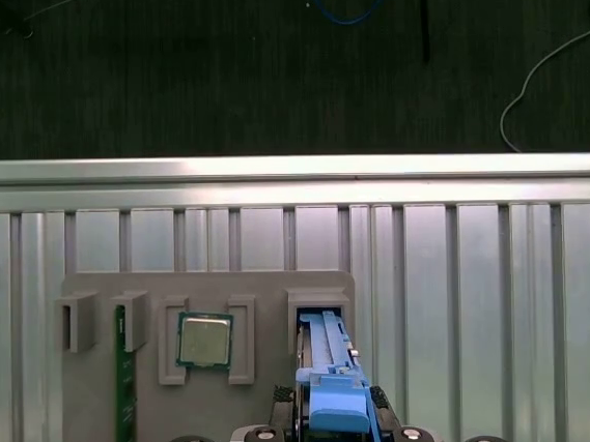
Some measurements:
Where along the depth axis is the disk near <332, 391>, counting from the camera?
12.9 cm

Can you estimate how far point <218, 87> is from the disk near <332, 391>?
110.9 cm

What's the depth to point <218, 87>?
113.2 cm

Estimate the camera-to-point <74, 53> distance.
113.9 cm

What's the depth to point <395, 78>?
113.1 cm

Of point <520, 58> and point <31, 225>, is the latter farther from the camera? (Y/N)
N

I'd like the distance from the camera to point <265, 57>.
113.4 cm

